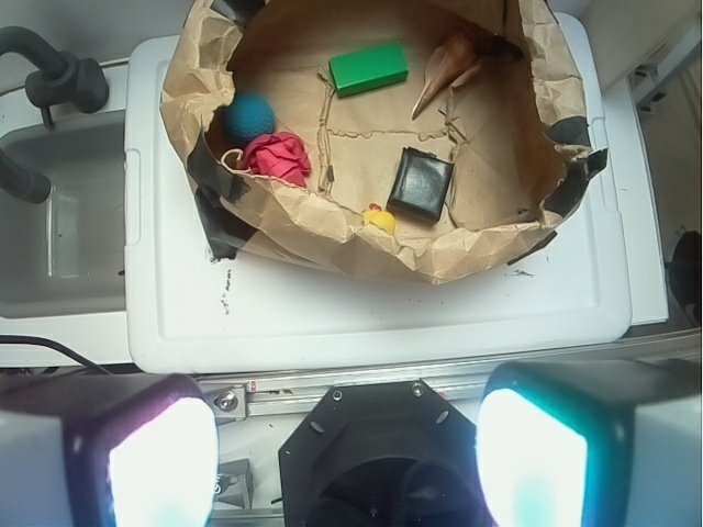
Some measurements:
(1) Estimate depth: the black box at 423,184. (Unit: meters) Number only.
Solution: 0.275
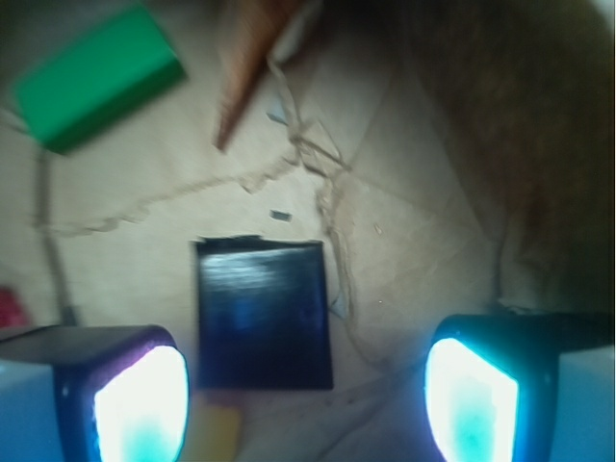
(2) Estimate depth: the black box at 263,314. (Unit: meters) Number only.
Solution: 0.096
